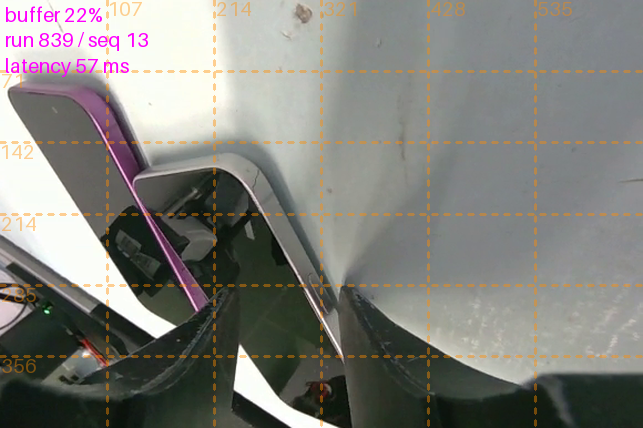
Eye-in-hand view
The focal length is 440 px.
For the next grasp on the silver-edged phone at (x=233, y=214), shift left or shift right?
left
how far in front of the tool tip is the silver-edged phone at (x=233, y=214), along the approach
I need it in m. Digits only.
0.017
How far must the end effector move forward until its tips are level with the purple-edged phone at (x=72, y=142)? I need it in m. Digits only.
0.069
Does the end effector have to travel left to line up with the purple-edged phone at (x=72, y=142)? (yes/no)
Yes.
